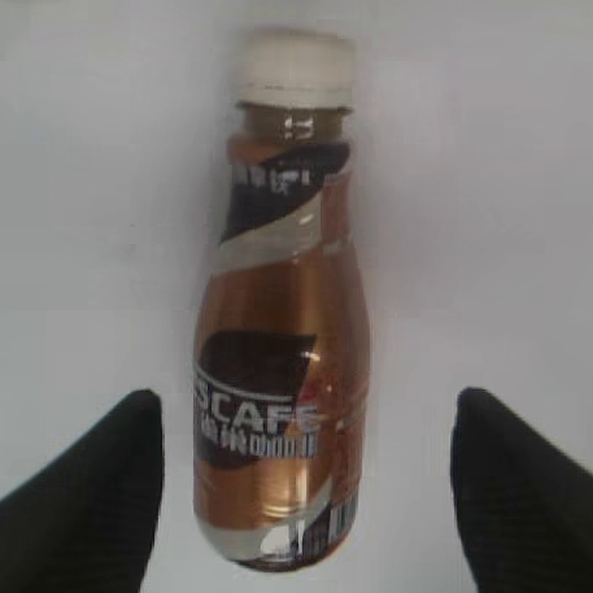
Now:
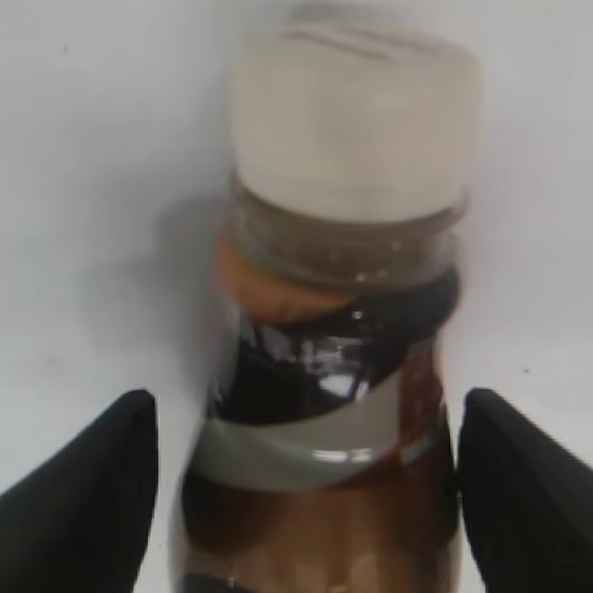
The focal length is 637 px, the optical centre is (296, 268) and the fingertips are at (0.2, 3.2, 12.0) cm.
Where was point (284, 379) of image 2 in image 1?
[261, 197]
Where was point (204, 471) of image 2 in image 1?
[215, 270]
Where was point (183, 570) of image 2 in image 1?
[202, 341]
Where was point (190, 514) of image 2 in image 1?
[206, 305]
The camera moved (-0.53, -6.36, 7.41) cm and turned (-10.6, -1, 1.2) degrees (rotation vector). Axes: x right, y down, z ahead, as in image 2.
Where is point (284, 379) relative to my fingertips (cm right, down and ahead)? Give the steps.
Same point in image 1: (261, 197)
Lens distortion: small
Corrected for the turn = (261, 197) rotated by (10.6, 1, -1.2) degrees = (268, 75)
Parallax in y = 75 - 379 = -304 px
Pixels from centre = 75 - 268 = -193 px
Depth = (focal length × move down - pixels from centre × move ahead) / parallax = (637 × (-6.36) - (-193) × 7.41) / (-304) = (-4051.32 - (-1430.13)) / (-304) = -2621.19 / (-304) = 8.6 cm
Right of the camera = (x - centre x) × depth / focal length = (284 - 296) × 8.6 / 637 = -0.2 cm
Down from the camera = (y - centre y) × depth / focal length = (379 - 268) × 8.6 / 637 = 1.5 cm
From the fingertips = (right, down, depth) - fingertips = (-0.2, 1.5, 8.6) - (0.2, 3.2, 12.0) = (-0.4, -1.7, -3.4) cm
If I closed now, would that point be between the fingertips? no
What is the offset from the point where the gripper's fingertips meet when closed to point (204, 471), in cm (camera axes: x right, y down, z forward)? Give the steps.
Same point in image 1: (215, 270)
Lens distortion: small
Corrected for the turn = (215, 270) rotated by (10.6, 1, -1.2) degrees = (224, 153)
Parallax in y = 153 - 471 = -318 px
Pixels from centre = 153 - 268 = -115 px
Depth = (focal length × move down - pixels from centre × move ahead) / parallax = (637 × (-6.36) - (-115) × 7.41) / (-318) = (-4051.32 - (-852.15)) / (-318) = -3199.17 / (-318) = 10.1 cm
Right of the camera = (x - centre x) × depth / focal length = (204 - 296) × 10.1 / 637 = -1.5 cm
Down from the camera = (y - centre y) × depth / focal length = (471 - 268) × 10.1 / 637 = 3.2 cm
From the fingertips = (right, down, depth) - fingertips = (-1.5, 3.2, 10.1) - (0.2, 3.2, 12.0) = (-1.7, 0.0, -1.9) cm
If I closed now, would that point be between the fingertips? yes
